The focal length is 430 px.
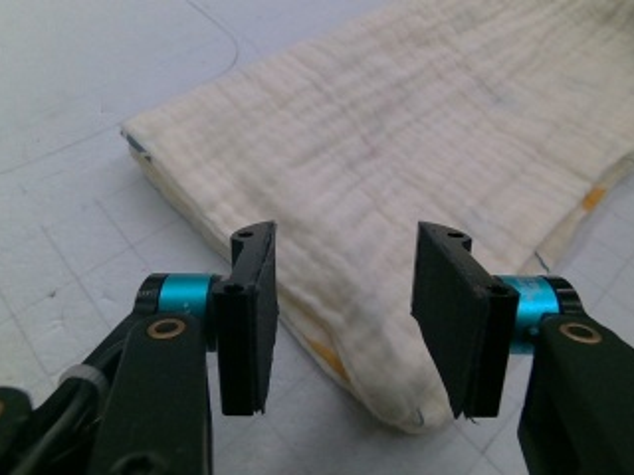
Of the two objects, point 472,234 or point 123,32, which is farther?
point 123,32

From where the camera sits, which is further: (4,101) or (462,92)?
(462,92)

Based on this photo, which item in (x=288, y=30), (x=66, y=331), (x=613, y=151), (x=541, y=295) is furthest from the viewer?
(x=288, y=30)

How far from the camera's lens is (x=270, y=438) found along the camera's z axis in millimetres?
115

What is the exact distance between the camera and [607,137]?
0.210m

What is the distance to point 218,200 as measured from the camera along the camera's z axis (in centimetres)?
14.6

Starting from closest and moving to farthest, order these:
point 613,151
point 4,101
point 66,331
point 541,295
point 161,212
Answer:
point 541,295 → point 66,331 → point 161,212 → point 4,101 → point 613,151

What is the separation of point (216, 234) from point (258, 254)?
0.061 metres

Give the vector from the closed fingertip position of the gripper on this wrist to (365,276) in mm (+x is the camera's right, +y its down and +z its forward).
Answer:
(9, 6, 28)

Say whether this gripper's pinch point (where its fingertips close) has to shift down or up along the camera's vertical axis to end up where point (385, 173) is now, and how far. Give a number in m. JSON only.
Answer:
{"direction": "up", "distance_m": 0.032}

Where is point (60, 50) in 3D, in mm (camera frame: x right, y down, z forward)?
(-120, -88, 195)

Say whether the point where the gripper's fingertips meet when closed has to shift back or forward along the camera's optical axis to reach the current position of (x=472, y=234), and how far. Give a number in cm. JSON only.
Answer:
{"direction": "forward", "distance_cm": 5.2}

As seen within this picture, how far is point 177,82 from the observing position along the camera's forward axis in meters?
0.192

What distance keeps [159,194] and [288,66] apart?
7.6 centimetres

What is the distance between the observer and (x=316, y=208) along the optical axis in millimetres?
151

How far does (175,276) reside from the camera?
3.25 inches

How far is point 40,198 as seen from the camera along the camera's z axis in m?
0.148

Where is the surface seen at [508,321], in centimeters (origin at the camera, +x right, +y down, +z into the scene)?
(3.1, 1.4, 7.0)

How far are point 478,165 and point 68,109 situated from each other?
17.5 centimetres

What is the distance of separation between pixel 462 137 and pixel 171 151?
0.125 m

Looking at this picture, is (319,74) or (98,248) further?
(319,74)

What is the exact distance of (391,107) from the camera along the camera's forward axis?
0.186 meters

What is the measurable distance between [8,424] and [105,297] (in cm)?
8.6

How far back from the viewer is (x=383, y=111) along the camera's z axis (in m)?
0.184

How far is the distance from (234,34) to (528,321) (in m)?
0.202

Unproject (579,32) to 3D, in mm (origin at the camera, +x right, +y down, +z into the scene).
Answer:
(156, -122, 257)

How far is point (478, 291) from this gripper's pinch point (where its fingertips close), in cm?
4.6
